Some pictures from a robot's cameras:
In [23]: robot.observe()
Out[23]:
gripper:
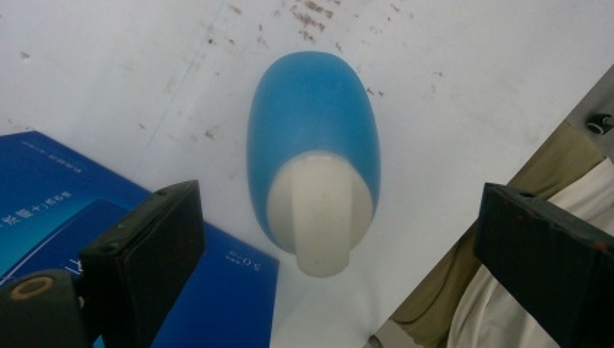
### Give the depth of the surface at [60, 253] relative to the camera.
18.3 cm

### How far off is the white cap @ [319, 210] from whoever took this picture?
8.8 cm

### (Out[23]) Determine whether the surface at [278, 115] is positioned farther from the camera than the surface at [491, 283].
No

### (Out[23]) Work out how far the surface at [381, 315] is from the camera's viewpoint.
34.2 cm

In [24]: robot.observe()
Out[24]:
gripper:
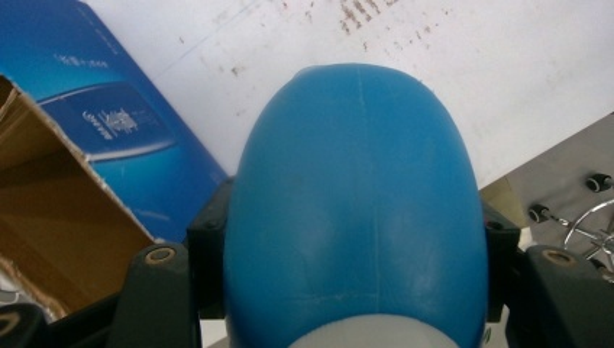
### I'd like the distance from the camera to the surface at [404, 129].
7.4 cm

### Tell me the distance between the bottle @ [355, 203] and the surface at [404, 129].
2.3 cm

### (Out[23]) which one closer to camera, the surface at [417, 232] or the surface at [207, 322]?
The surface at [207, 322]

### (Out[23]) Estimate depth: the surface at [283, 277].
32.3 cm

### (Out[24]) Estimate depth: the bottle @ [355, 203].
6.6 cm

